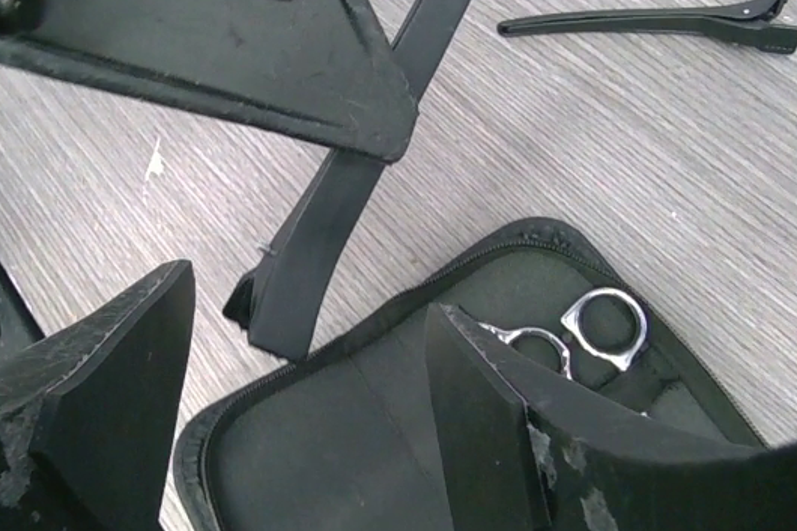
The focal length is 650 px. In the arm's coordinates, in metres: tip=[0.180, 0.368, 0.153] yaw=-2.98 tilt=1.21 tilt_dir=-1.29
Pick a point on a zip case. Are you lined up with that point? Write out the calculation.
Zip case: pixel (310, 486)
Spot straight below the gripper: (298, 317)
Gap right in the image ≈ -0.035 m
Gap up in the image ≈ -0.042 m
Image right, in the arm's axes = (cos(yaw), sin(yaw)) = (cos(-2.98), sin(-2.98)) = (-0.987, -0.161)
Image up, in the arm's axes = (-sin(yaw), cos(yaw)) = (0.161, -0.987)
Move = gap right · image right + gap up · image up = -0.035 · (-0.987, -0.161) + (-0.042) · (0.161, -0.987) = (0.028, 0.047) m
Goal = tip + move = (0.180, 0.368) + (0.028, 0.047) = (0.208, 0.415) m
Distance to move = √(0.028² + 0.047²) = 0.055 m
Lined up (within 0.02 m)? 0.055 ≥ 0.02, so no
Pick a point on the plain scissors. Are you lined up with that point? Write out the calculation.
Plain scissors: pixel (572, 321)
Spot straight below the gripper: (298, 317)
Gap right in the image ≈ 0.071 m
Gap up in the image ≈ 0.020 m
Image right, in the arm's axes = (cos(yaw), sin(yaw)) = (cos(-2.98), sin(-2.98)) = (-0.987, -0.161)
Image up, in the arm's axes = (-sin(yaw), cos(yaw)) = (0.161, -0.987)
Move = gap right · image right + gap up · image up = 0.071 · (-0.987, -0.161) + 0.020 · (0.161, -0.987) = (-0.067, -0.031) m
Goal = tip + move = (0.180, 0.368) + (-0.067, -0.031) = (0.113, 0.337) m
Distance to move = √((-0.067)² + (-0.031)²) = 0.074 m
Lined up (within 0.02 m)? 0.074 ≥ 0.02, so no
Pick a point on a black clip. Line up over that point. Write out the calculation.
Black clip: pixel (740, 23)
Spot straight below the gripper: (298, 317)
Gap right in the image ≈ 0.147 m
Gap up in the image ≈ 0.135 m
Image right, in the arm's axes = (cos(yaw), sin(yaw)) = (cos(-2.98), sin(-2.98)) = (-0.987, -0.161)
Image up, in the arm's axes = (-sin(yaw), cos(yaw)) = (0.161, -0.987)
Move = gap right · image right + gap up · image up = 0.147 · (-0.987, -0.161) + 0.135 · (0.161, -0.987) = (-0.123, -0.157) m
Goal = tip + move = (0.180, 0.368) + (-0.123, -0.157) = (0.057, 0.211) m
Distance to move = √((-0.123)² + (-0.157)²) = 0.199 m
Lined up before moving (within 0.02 m)? 0.199 ≥ 0.02, so no
